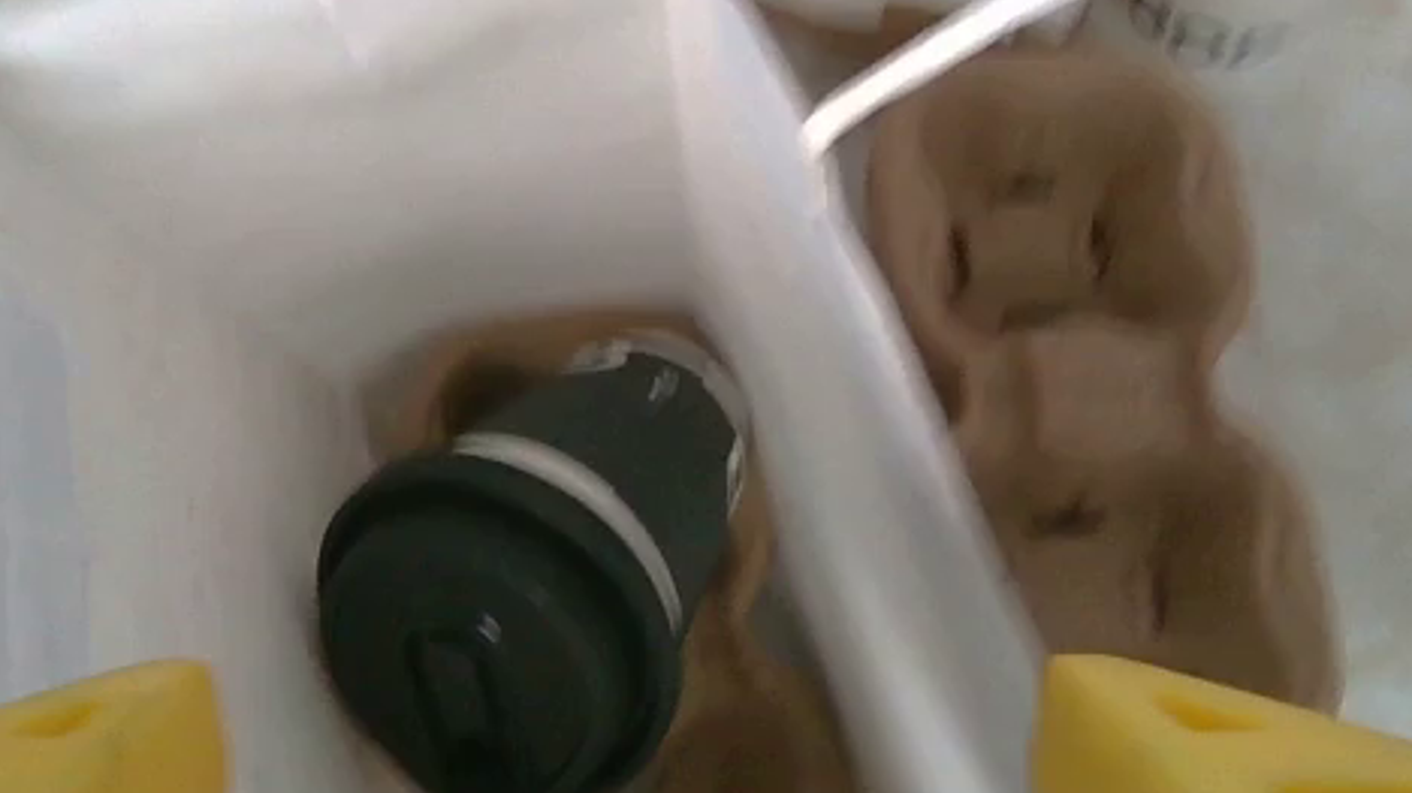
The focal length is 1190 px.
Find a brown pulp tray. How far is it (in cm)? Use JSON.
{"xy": [1060, 239], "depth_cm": 38.6}
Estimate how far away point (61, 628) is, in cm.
17.9
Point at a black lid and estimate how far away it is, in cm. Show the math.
Location: (496, 655)
Edge pixels: (353, 497), (630, 774)
Size in pixels = sqrt((630 - 353)^2 + (774 - 497)^2) = 392 px
Real size ≈ 8.5 cm
Depth = focal length * real size / size in pixels = 1190 * 8.5 / 392 = 25.8 cm
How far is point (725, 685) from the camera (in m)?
0.34
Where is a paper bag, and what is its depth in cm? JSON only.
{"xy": [396, 104], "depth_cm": 22.7}
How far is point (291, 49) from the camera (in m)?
0.20
